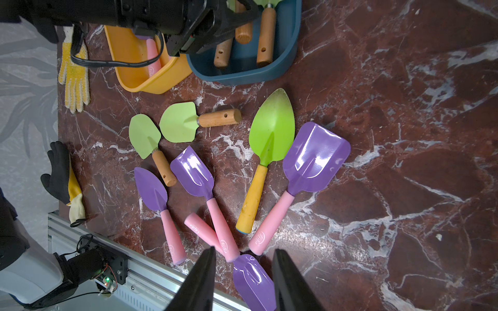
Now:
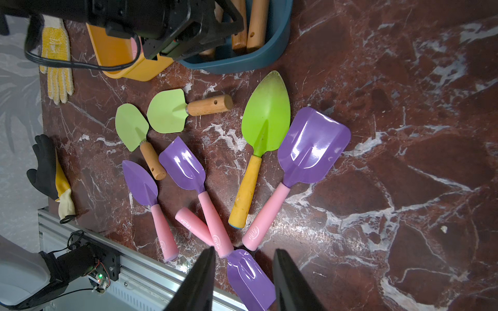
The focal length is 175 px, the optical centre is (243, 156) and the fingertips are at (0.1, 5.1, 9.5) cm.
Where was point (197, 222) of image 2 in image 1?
[205, 227]
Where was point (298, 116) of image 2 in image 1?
[302, 129]
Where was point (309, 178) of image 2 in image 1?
[312, 187]
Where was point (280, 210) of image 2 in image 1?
[285, 217]
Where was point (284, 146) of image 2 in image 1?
[289, 156]
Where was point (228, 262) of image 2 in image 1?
[234, 266]
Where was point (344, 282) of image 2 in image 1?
[346, 287]
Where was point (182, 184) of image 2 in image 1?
[192, 191]
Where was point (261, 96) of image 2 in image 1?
[268, 110]
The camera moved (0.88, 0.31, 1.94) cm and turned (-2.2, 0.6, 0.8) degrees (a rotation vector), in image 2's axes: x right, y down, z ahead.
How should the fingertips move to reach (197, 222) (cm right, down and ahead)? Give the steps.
Match in image 1: (205, 227)
Lens distortion: small
Corrected for the turn = (205, 227) rotated by (2.2, -0.6, -0.8) degrees = (205, 220)
Shift in x = 205 - 197 = 8 px, too small to triangulate
Depth ≈ 30.3 cm
Right of the camera ≈ -7.9 cm
Down from the camera ≈ 10.6 cm
Offset = (right, down, depth) - fingertips = (-7.9, 10.6, 30.3) - (0.1, 5.1, 9.5) = (-8.0, 5.5, 20.8) cm
Between the fingers? no
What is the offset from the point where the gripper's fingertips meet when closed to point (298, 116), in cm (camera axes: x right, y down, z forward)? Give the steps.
Match in image 1: (302, 129)
Lens distortion: small
Corrected for the turn = (302, 129) rotated by (2.2, -0.6, -0.8) degrees = (300, 121)
Shift in y = 121 - 116 = 5 px, too small to triangulate
Depth ≈ 22.0 cm
Right of the camera ≈ 6.9 cm
Down from the camera ≈ -4.7 cm
Offset = (right, down, depth) - fingertips = (6.9, -4.7, 22.0) - (0.1, 5.1, 9.5) = (6.8, -9.8, 12.5) cm
Between the fingers? no
